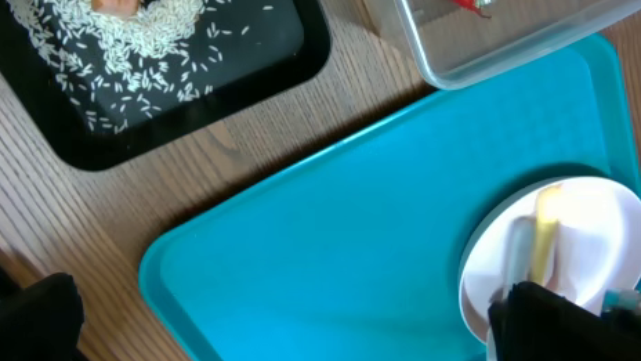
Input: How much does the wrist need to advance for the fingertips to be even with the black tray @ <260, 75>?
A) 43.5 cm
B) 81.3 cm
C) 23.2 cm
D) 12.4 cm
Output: C) 23.2 cm
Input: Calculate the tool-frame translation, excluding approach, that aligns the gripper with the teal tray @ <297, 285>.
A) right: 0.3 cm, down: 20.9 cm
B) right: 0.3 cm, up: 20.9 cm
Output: A) right: 0.3 cm, down: 20.9 cm
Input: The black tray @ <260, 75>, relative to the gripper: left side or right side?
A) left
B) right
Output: A) left
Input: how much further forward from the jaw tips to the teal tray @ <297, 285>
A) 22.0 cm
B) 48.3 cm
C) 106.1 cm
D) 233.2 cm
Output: A) 22.0 cm
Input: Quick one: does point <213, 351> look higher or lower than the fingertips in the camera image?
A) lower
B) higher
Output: A) lower
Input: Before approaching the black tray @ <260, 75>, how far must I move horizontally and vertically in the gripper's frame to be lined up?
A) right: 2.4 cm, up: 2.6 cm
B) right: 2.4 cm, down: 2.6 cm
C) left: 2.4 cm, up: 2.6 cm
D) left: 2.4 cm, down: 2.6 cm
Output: D) left: 2.4 cm, down: 2.6 cm
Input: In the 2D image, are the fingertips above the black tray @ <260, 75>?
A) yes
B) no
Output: B) no
